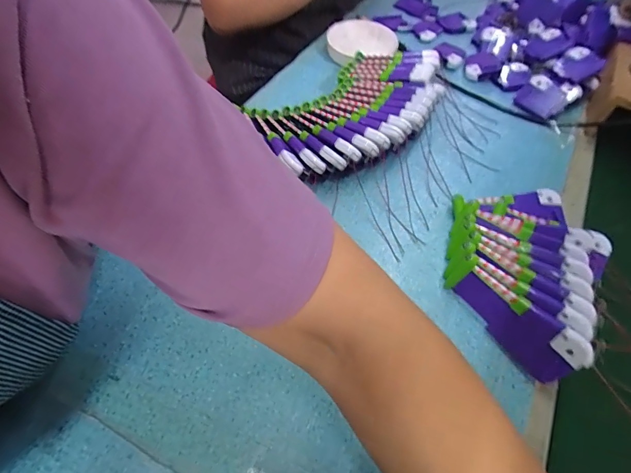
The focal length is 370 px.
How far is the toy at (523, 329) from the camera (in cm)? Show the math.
Opposite edges: (460, 280), (580, 369)
True span ≈ 13.2 cm
Apparent span = √((580 - 460)² + (369 - 280)²) = 149 px
Depth = focal length · true span / apparent span = 370 · 13.2 / 149 = 32.8 cm
